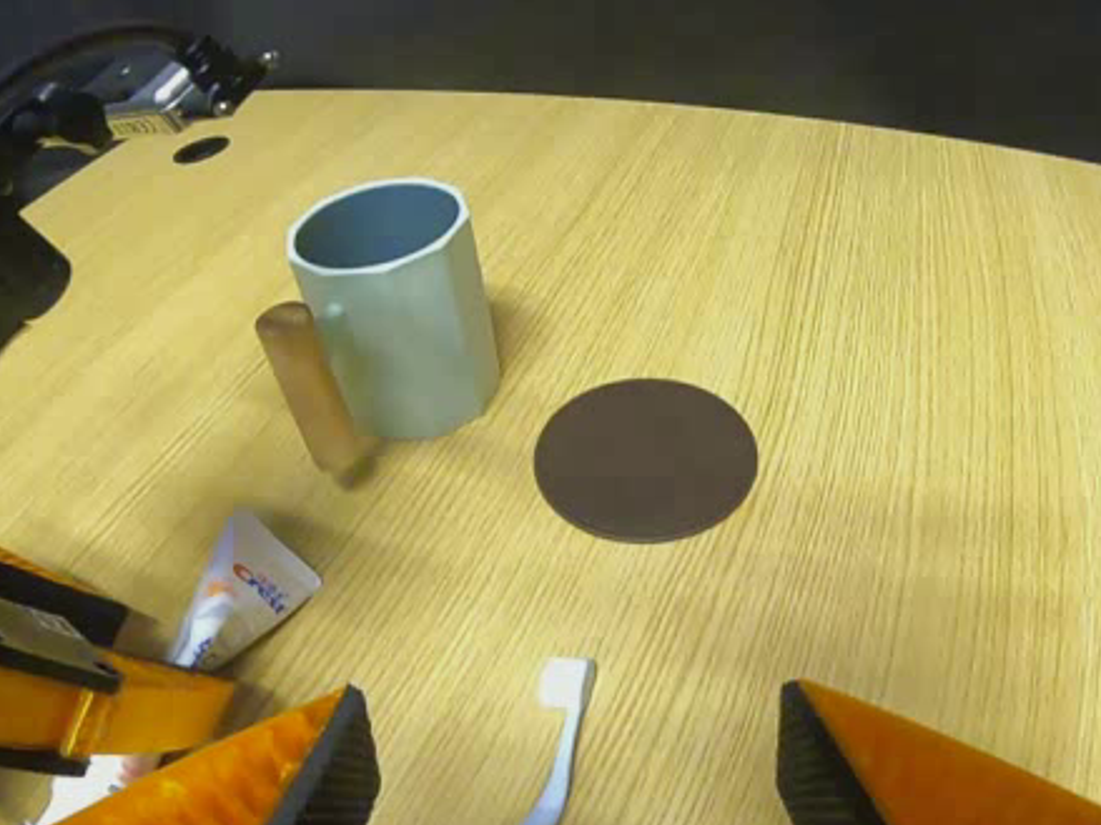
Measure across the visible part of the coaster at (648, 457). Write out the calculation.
Actual size: about 8.5 cm
Opposite edges: (532, 461), (758, 461)
Apparent size = 758 - 532 = 226 px
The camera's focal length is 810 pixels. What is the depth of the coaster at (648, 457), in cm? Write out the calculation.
Distance = focal length * actual size / apparent size = 810 * 8.5 / 226 = 30.5 cm
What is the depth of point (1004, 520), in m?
0.255
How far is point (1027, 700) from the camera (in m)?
0.199
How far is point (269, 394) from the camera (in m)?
0.351
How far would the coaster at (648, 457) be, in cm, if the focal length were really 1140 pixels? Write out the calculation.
Distance = focal length * actual size / apparent size = 1140 * 8.5 / 226 = 42.9 cm
